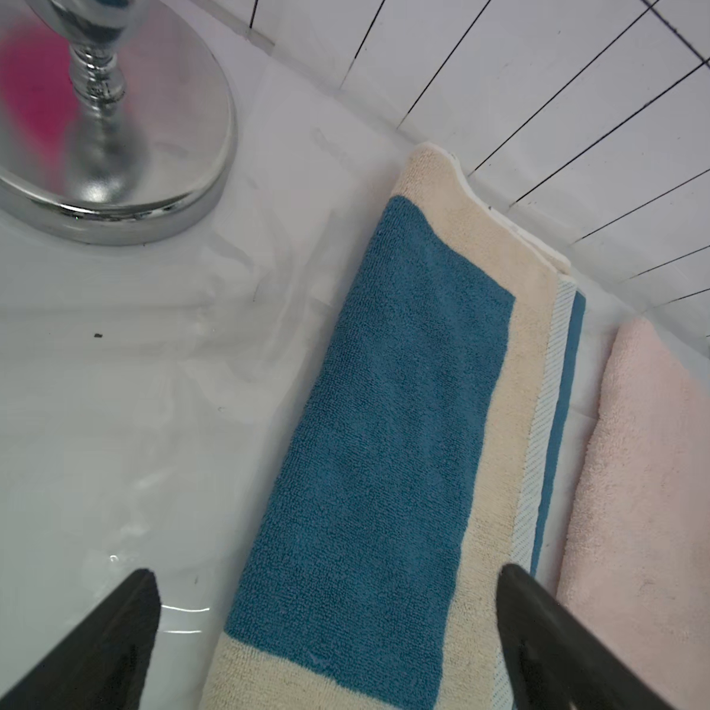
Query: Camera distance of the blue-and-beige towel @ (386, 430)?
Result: 24.0 centimetres
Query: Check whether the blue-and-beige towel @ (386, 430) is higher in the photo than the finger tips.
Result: yes
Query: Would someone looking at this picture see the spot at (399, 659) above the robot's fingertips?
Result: no
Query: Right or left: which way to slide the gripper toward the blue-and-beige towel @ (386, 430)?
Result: right
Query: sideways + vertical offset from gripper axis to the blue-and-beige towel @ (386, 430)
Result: 5.0 centimetres to the right; 5.8 centimetres down
